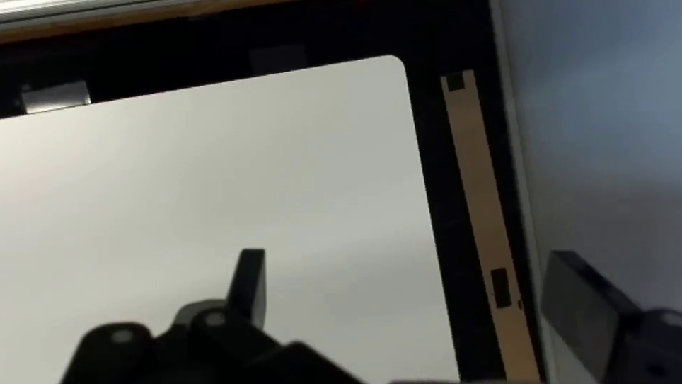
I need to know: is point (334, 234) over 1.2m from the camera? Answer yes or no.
no

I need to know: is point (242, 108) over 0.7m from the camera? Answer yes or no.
no

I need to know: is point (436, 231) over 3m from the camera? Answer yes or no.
no

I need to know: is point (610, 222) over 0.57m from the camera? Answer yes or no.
yes

